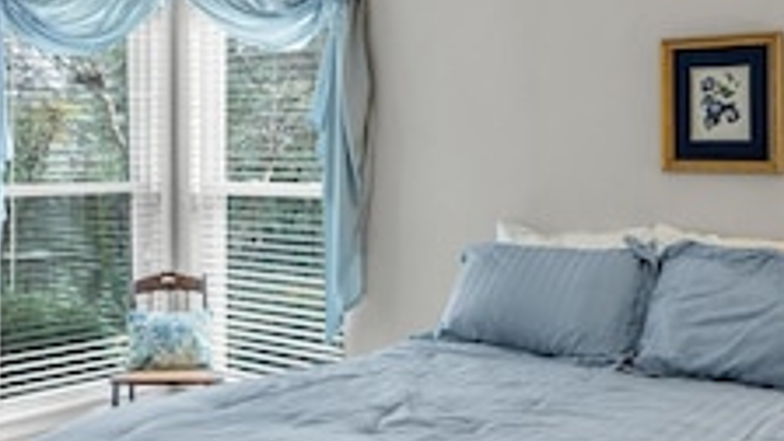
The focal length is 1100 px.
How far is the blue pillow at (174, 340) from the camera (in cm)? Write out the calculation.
Endpoints: (126, 340), (212, 340)
Real size: about 34.1 cm
Size in the image = 212 - 126 = 86 px
Distance = focal length * real size / size in the image = 1100 * 34.1 / 86 = 436.2 cm
